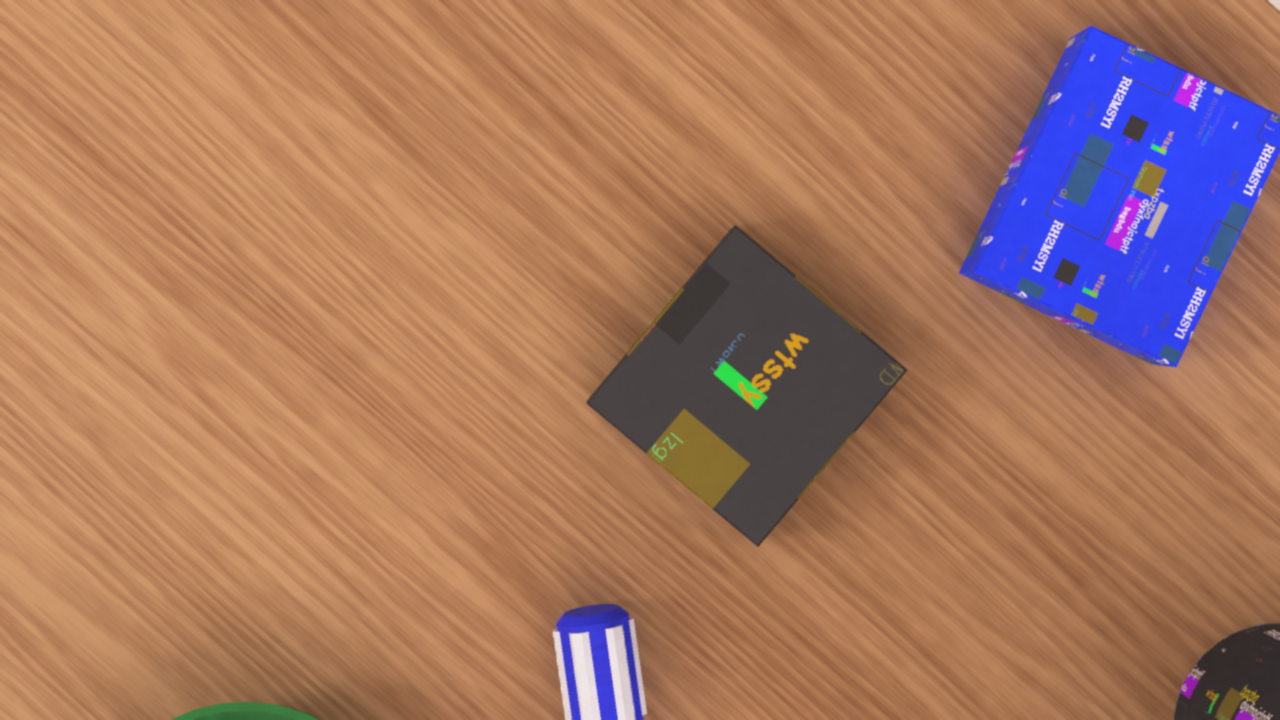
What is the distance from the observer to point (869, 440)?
58.7 centimetres

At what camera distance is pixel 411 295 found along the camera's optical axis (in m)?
0.585

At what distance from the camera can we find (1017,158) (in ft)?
1.883

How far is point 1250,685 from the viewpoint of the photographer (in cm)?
53.9

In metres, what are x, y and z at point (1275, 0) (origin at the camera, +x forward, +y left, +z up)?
(1.244, -0.478, 0.271)

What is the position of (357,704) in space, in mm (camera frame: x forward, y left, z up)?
(590, 101, -123)

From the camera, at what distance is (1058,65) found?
1.899 ft

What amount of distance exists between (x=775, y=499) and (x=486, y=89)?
0.176 meters

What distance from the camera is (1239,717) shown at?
20.94 inches

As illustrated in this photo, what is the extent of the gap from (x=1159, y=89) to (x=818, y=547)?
0.196 meters

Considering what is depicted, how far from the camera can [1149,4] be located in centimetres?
58.2

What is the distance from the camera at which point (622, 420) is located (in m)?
0.560

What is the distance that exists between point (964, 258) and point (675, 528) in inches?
5.52

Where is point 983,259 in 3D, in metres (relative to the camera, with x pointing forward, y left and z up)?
(0.556, -0.116, 0.034)

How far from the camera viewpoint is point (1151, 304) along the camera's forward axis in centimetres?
55.7

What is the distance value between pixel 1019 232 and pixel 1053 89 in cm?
5.3

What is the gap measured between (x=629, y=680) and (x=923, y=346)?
156 mm

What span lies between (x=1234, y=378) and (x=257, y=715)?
0.362 meters
